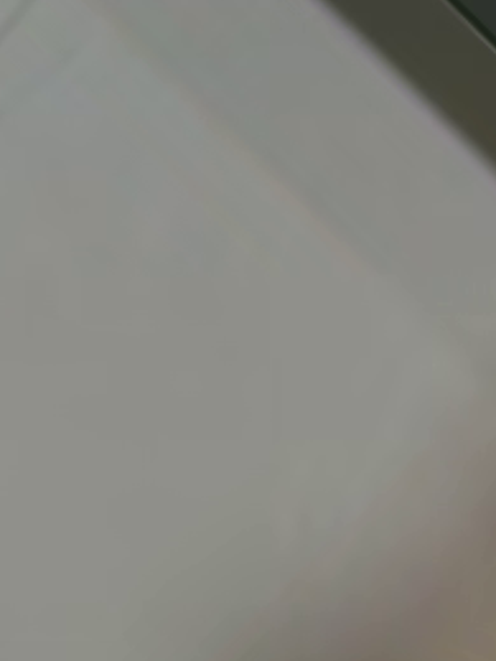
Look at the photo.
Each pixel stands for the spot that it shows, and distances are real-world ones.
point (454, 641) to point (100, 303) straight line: 0.115 m
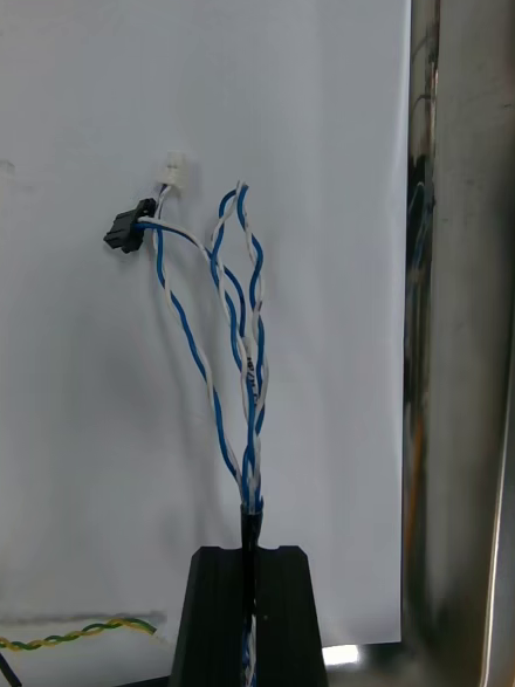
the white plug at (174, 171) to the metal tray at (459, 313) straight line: 0.080 m
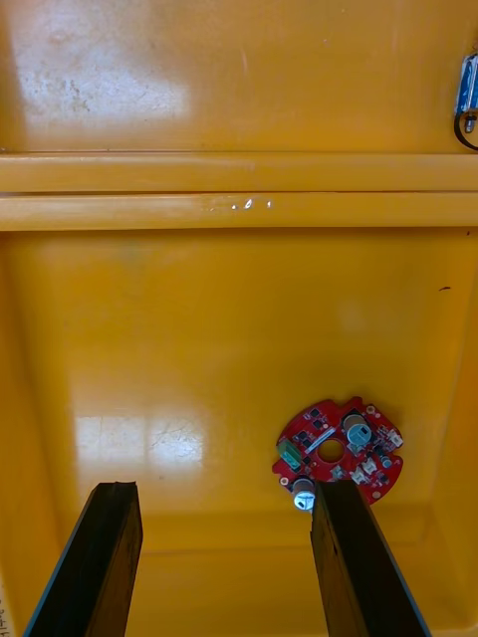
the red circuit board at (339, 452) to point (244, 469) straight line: 0.072 m
